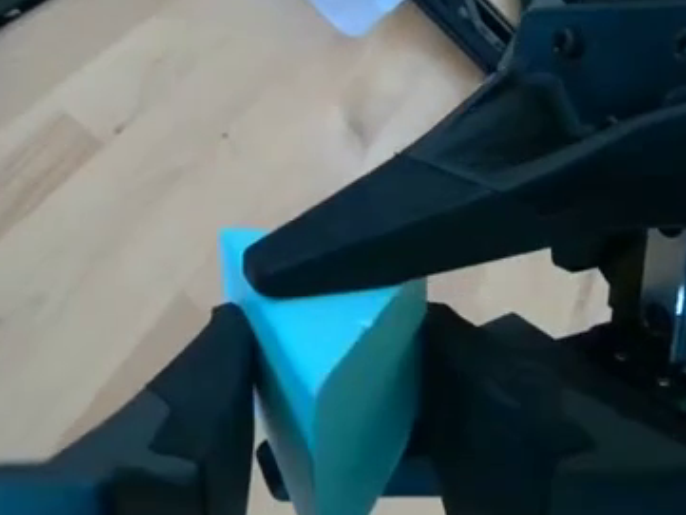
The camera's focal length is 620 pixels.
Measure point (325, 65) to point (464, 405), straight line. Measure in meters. 0.464
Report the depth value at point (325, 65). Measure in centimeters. 51.1
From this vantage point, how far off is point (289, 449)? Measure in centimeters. 9.1
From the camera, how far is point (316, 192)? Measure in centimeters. 45.6
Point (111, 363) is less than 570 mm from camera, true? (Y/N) Y
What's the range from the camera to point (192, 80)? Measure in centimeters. 42.8
